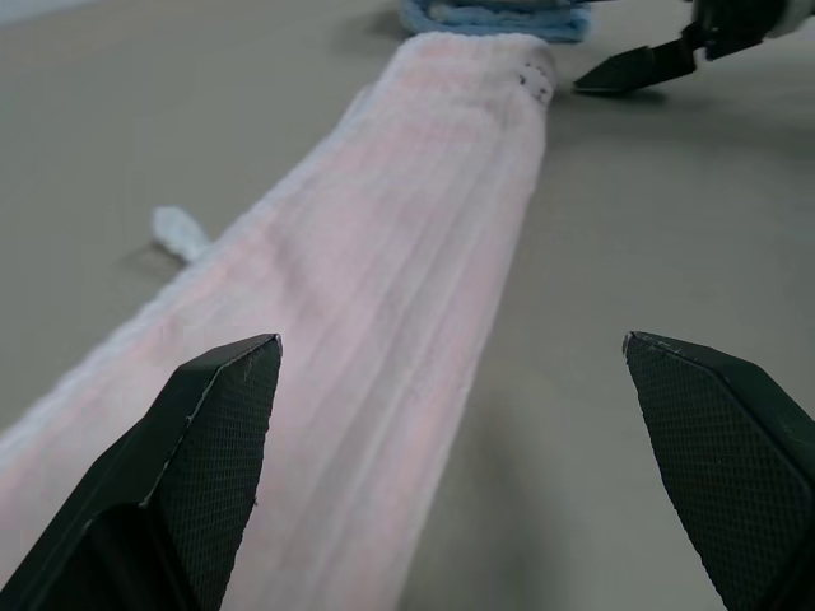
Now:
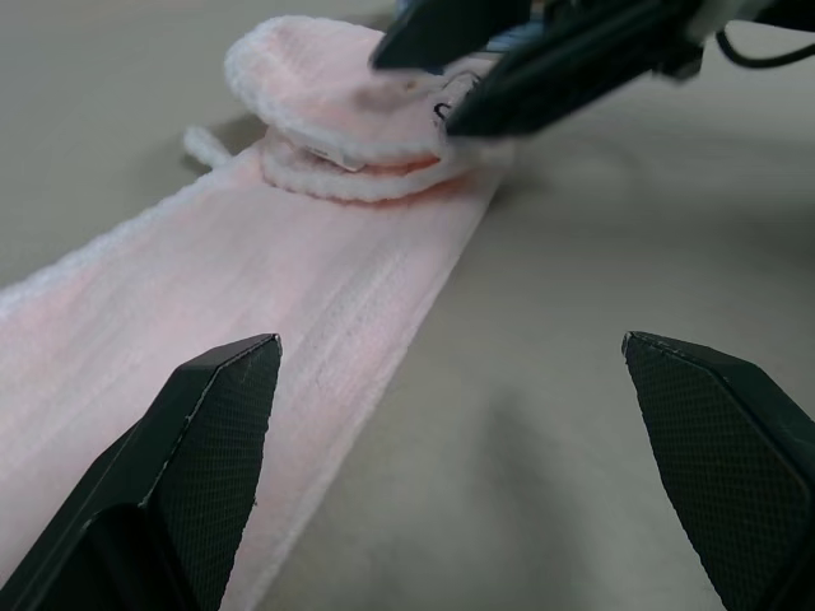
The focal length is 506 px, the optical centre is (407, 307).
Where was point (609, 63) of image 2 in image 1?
moved
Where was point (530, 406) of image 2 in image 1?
[621, 415]
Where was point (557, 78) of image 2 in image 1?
moved
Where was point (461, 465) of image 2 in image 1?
[569, 479]
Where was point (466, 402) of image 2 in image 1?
[561, 417]
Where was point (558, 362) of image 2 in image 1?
hidden
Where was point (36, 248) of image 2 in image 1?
[112, 296]
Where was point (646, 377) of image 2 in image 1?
on the gripper
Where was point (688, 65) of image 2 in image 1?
moved
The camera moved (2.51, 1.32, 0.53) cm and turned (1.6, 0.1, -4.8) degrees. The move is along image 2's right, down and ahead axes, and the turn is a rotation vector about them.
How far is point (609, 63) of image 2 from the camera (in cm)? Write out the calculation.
In image 1: it moved, so can't triangulate
Depth ≈ 14.8 cm
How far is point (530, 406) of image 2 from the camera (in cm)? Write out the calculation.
In image 1: (621, 415)
Lens distortion: small
With the camera's turn undone = (621, 415) rotated by (-1.6, -0.1, 4.8) degrees = (611, 447)
Shift in x = 611 − 530 = 81 px
Pixels from centre = 611 − 407 = 204 px
Depth = (focal length × move right − pixels from centre × move ahead) / shift = (506 × 2.51 − 204 × 0.53) / 81 = (1270.06 − 108.12) / 81 = 1161.94 / 81 = 14.3 cm
